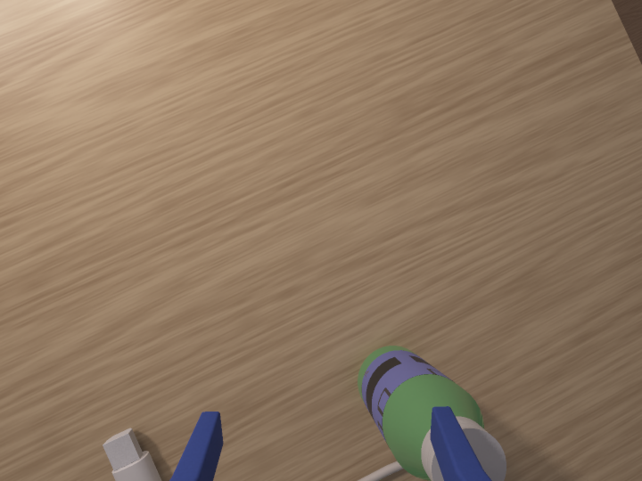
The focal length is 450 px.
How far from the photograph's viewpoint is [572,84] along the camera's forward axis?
1.016 feet

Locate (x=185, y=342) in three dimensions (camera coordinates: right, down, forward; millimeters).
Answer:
(-85, 64, 281)

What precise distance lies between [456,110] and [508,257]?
10.5 cm

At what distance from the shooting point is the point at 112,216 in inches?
10.99

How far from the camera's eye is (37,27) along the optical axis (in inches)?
10.98

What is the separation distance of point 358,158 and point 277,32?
0.098 metres

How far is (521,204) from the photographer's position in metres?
0.303

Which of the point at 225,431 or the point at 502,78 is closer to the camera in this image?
the point at 225,431

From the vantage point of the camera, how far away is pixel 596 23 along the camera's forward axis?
31.3 centimetres

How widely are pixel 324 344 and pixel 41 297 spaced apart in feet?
0.580

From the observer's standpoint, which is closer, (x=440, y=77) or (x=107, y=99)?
(x=107, y=99)

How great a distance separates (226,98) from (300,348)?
0.168m

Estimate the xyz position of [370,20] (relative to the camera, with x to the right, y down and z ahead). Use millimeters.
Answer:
(33, -147, 298)

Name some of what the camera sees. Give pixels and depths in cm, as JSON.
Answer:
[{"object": "plug", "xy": [129, 459], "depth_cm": 26.2}, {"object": "bottle", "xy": [407, 411], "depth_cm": 20.0}]

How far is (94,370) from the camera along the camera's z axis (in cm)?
27.5

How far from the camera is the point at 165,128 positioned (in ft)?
0.931

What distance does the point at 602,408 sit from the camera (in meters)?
0.304
